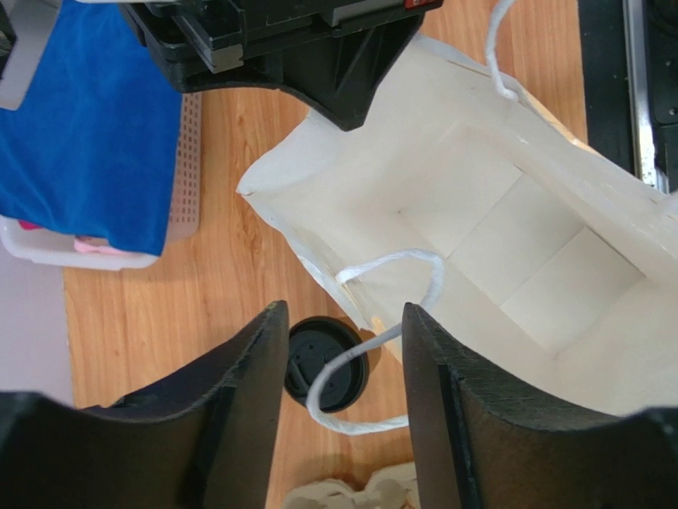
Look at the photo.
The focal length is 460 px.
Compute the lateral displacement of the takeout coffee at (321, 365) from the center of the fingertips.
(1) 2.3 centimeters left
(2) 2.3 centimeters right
(1)
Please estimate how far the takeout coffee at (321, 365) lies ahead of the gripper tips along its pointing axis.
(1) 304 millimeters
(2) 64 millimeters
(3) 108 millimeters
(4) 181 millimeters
(3)
